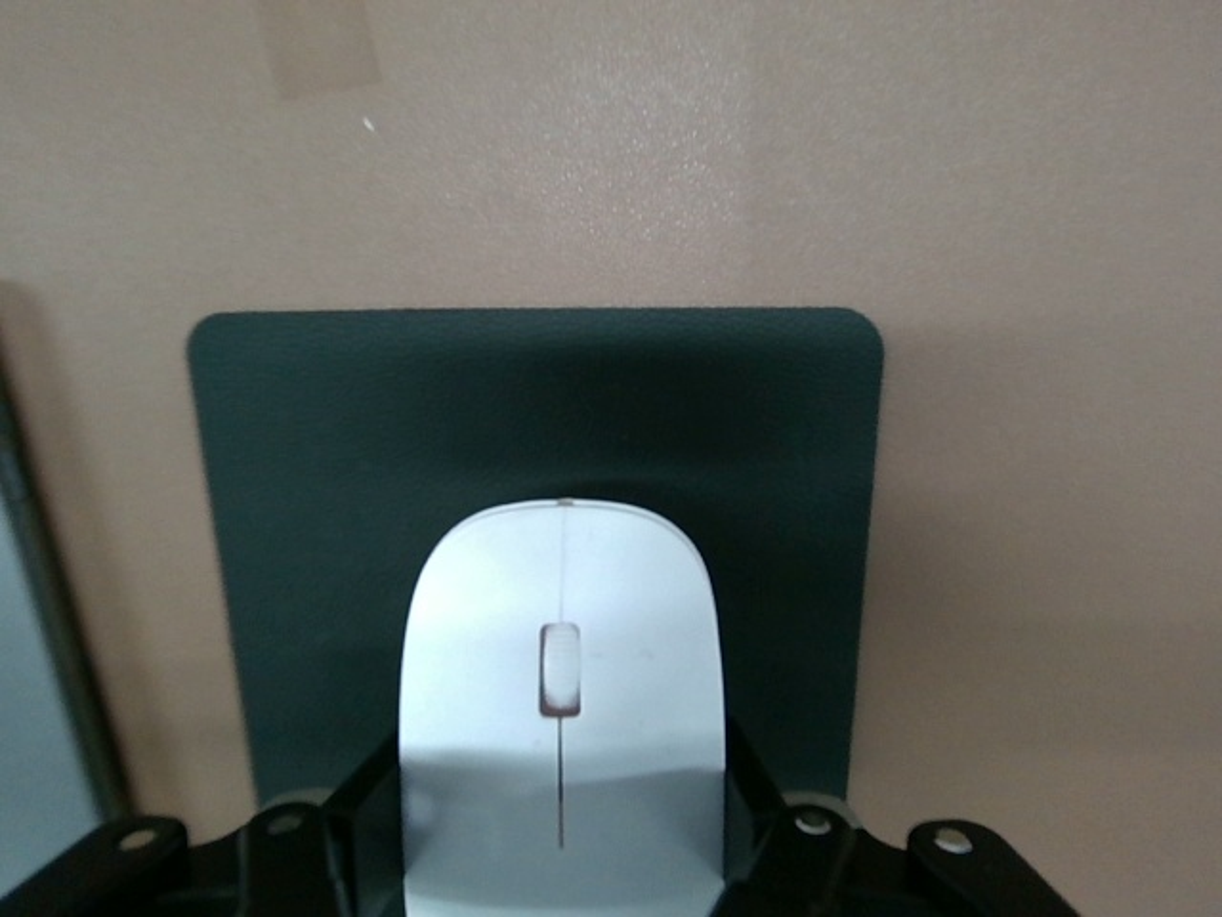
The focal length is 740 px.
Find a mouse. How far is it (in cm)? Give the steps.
Position in the image: (562, 696)
Opposite edges: (400, 707), (722, 707)
Size in the image = 722 - 400 = 322 px
Real size ~ 5.8 cm
Depth = focal length * real size / size in the image = 740 * 5.8 / 322 = 13.3 cm
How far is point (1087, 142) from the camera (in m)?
0.151
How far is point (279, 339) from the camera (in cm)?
17.0
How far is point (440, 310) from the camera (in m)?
0.167
